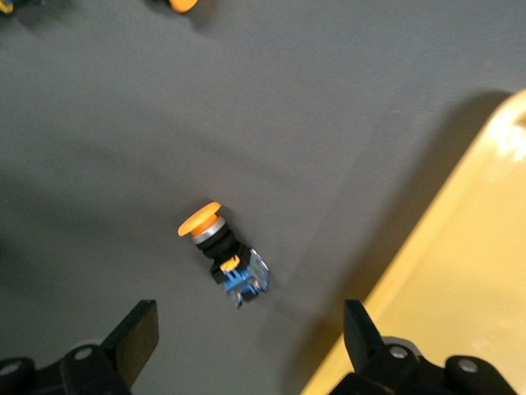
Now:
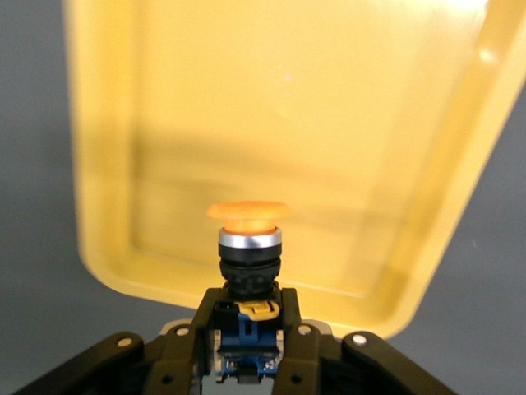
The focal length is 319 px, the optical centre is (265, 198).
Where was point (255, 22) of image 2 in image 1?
[510, 260]
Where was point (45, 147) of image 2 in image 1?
[286, 291]
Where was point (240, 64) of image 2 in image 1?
[484, 283]
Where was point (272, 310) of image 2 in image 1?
moved
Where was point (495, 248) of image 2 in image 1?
out of view
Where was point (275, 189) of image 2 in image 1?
hidden
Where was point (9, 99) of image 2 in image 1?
[278, 249]
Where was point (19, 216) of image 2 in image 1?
[224, 335]
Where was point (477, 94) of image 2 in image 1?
out of view
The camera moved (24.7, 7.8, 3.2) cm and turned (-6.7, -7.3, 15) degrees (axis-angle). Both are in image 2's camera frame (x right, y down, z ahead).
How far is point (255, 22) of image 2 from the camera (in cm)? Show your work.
Same point in image 1: (510, 260)
Lens distortion: small
Without the rotation = (510, 260) rotated by (6.7, 7.3, -15) degrees = (584, 149)
Disparity in x = 584 - 255 = 329 px
Pixels from centre = 584 - 265 = 319 px
Depth = (focal length * move right - pixels from centre * move ahead) / disparity = (319 * 24.7 - 319 * 3.2) / 329 = (7879.3 - 1020.8) / 329 = 6858.5 / 329 = 20.8 cm
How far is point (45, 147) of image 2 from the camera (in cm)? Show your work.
Same point in image 1: (286, 291)
Lens distortion: small
Without the rotation = (286, 291) rotated by (6.7, 7.3, -15) degrees = (345, 240)
Disparity in x = 345 - 45 = 300 px
Pixels from centre = 345 - 265 = 80 px
Depth = (focal length * move right - pixels from centre * move ahead) / disparity = (319 * 24.7 - 80 * 3.2) / 300 = (7879.3 - 256) / 300 = 7623.3 / 300 = 25.4 cm
